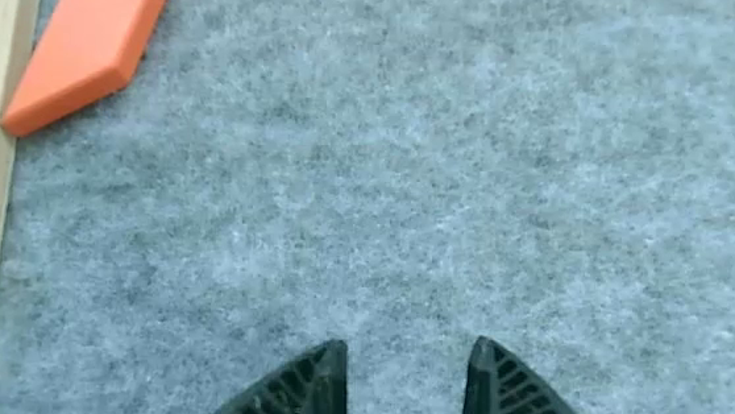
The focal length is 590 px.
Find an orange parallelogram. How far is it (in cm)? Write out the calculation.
Pixel: (96, 28)
Edges: (53, 12), (142, 55)
Size in pixels = sqrt((142 - 53)**2 + (55 - 12)**2) = 99 px
Physical size ~ 2.8 cm
Distance from the camera = focal length * physical size / size in pixels = 590 * 2.8 / 99 = 16.7 cm
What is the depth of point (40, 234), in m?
0.16
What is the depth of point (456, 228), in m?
0.15
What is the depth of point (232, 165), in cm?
16.1
